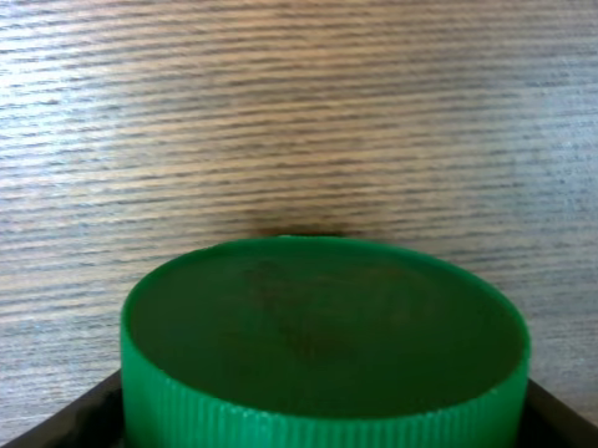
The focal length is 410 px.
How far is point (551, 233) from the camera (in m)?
0.116
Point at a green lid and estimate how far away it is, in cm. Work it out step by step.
Pixel: (310, 341)
Edge pixels: (121, 342), (528, 342)
Span in the image = 528 - 121 = 407 px
Physical span ≈ 6.8 cm
Depth = focal length * physical span / span in the image = 410 * 6.8 / 407 = 6.9 cm
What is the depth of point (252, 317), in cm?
7.3
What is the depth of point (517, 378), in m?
0.060
